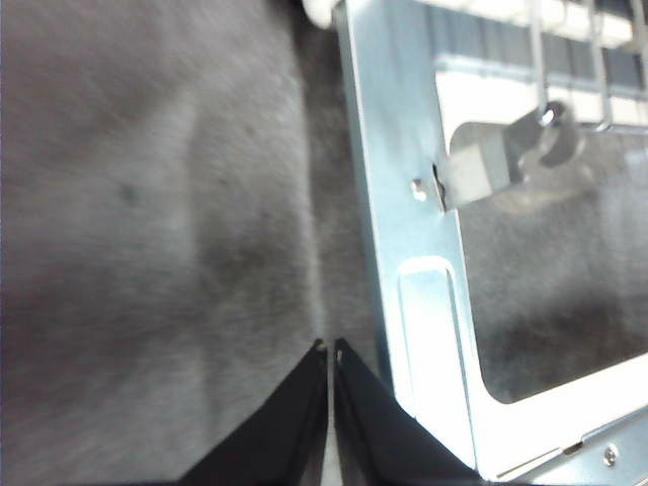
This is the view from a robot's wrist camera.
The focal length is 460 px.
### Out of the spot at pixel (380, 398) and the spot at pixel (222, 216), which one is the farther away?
The spot at pixel (222, 216).

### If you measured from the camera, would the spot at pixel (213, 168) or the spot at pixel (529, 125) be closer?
The spot at pixel (529, 125).

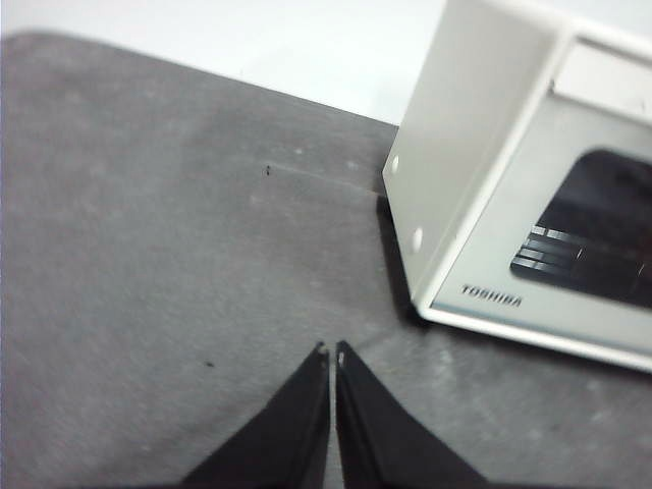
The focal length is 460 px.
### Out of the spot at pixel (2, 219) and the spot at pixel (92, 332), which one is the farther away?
The spot at pixel (2, 219).

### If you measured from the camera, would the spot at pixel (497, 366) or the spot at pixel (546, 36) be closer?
The spot at pixel (546, 36).

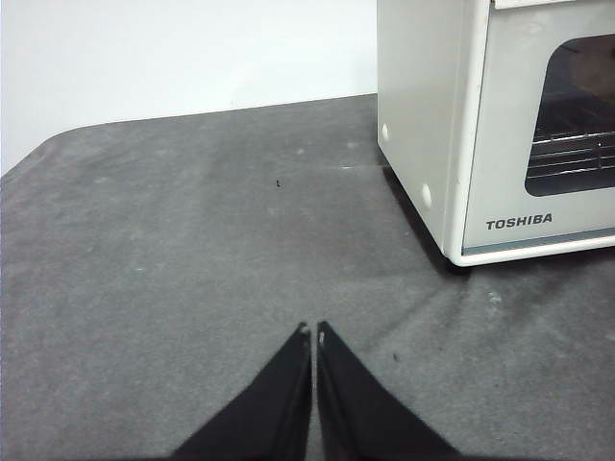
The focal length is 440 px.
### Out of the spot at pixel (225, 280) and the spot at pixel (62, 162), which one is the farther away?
The spot at pixel (62, 162).

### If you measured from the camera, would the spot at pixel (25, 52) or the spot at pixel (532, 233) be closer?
The spot at pixel (532, 233).

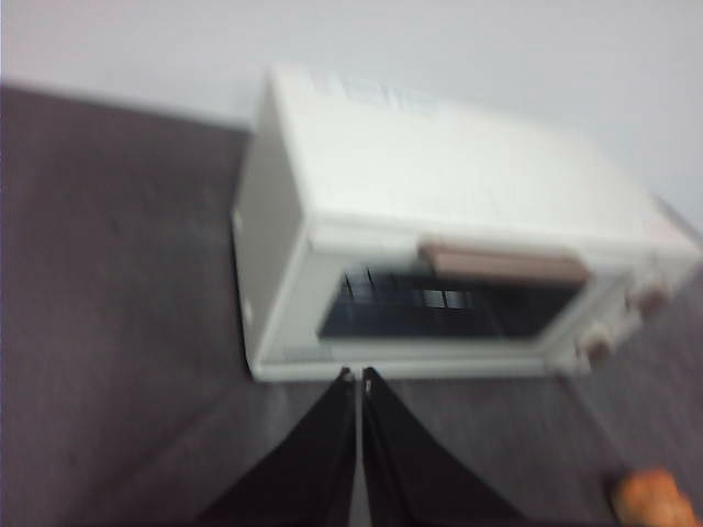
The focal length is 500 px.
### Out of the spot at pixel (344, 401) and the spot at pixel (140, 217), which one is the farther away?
The spot at pixel (140, 217).

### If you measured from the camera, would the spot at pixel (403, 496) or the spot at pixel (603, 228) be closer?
The spot at pixel (403, 496).

